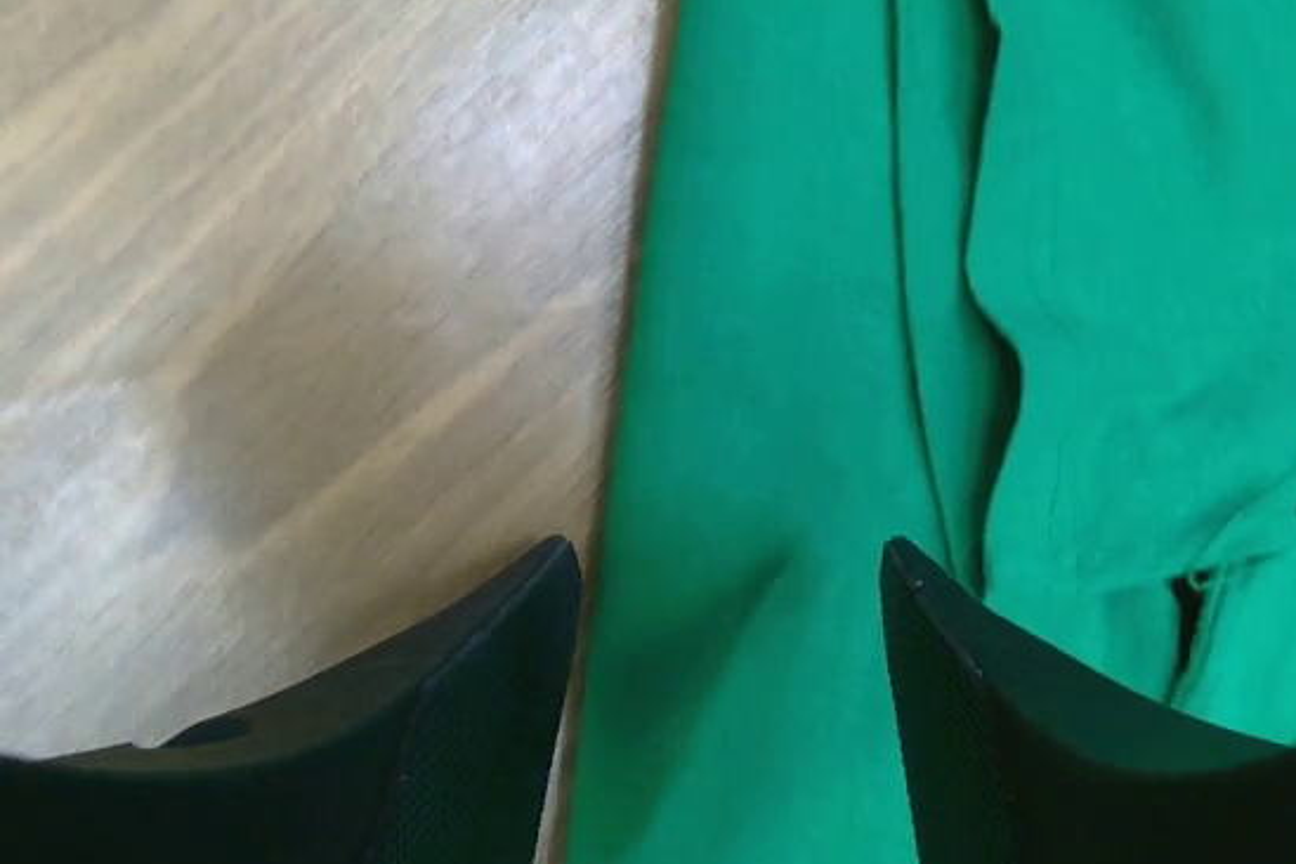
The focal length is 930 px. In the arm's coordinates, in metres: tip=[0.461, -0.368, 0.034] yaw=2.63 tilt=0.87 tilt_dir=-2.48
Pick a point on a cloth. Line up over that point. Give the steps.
Cloth: pixel (1077, 260)
Going straight down, the gripper lands at: (708, 532)
Gap right in the image ≈ 0.079 m
Gap up in the image ≈ 0.047 m
Image right, in the arm's axes = (cos(yaw), sin(yaw)) = (cos(2.63), sin(2.63)) = (-0.872, 0.490)
Image up, in the arm's axes = (-sin(yaw), cos(yaw)) = (-0.490, -0.872)
Move = gap right × image right + gap up × image up = 0.079 × (-0.872, 0.490) + 0.047 × (-0.490, -0.872) = (-0.092, -0.002) m
Target = tip + move = (0.461, -0.368) + (-0.092, -0.002) = (0.369, -0.370) m
Distance to move = √((-0.092)² + (-0.002)²) = 0.092 m
Lined up already (within 0.02 m)? 0.092 ≥ 0.02, so no
